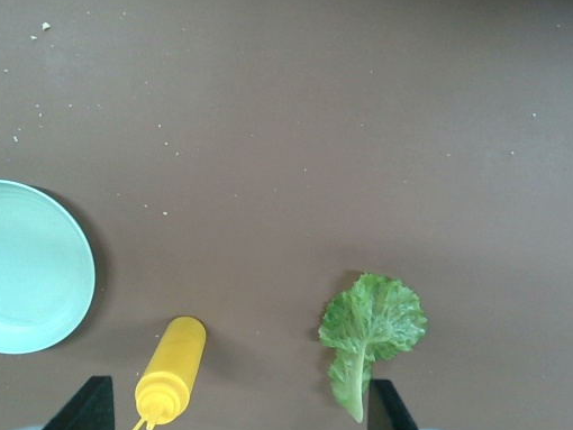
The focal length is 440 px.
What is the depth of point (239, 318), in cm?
51.7
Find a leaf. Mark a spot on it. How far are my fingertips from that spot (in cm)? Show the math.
Where the fingertips would meet: pixel (245, 389), depth ≈ 16.4 cm
Leaf: pixel (372, 325), depth ≈ 50.0 cm
Ahead = object depth - fingertip depth = 50.0 - 16.4 = 33.6 cm
Right of the fingertips ≈ 12.4 cm
Down from the fingertips ≈ 4.9 cm
Total distance = sqrt(ahead^2 + right^2 + down^2) = sqrt(33.6^2 + 12.4^2 + 4.9^2) = 36.1 cm
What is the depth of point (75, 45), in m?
0.453
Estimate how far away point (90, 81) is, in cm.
46.0
